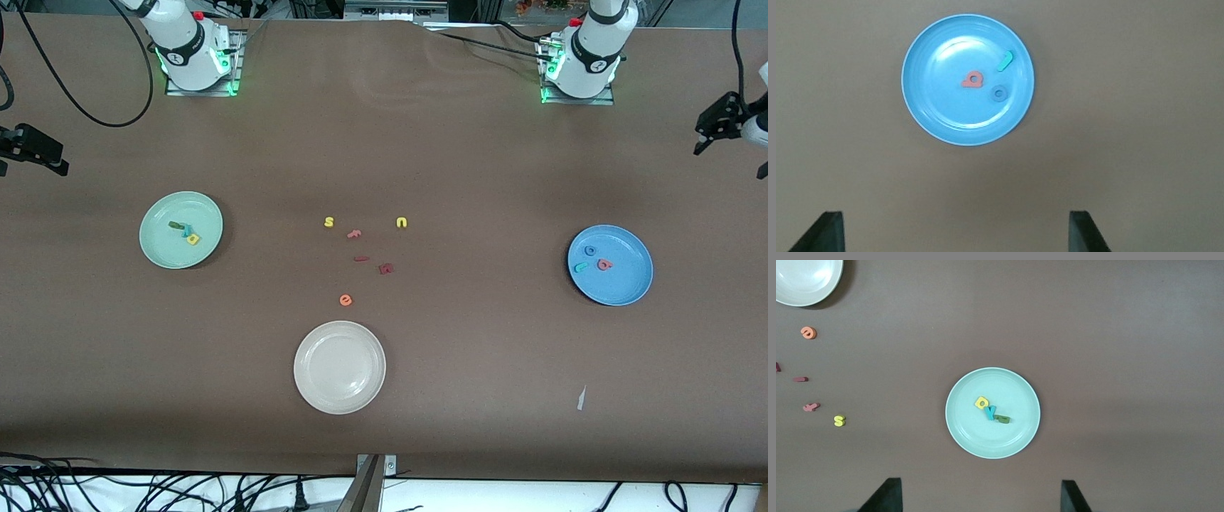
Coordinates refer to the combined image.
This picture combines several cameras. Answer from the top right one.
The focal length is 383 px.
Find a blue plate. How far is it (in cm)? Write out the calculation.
Location: (940, 115)
Opposite edges: (901, 80), (1034, 80)
Span in pixels = 1034 - 901 = 133 px
Actual span ~ 19.8 cm
Depth = focal length * actual span / span in pixels = 383 * 19.8 / 133 = 57.0 cm
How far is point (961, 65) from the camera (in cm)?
58.3
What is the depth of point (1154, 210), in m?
0.598
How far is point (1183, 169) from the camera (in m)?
0.593
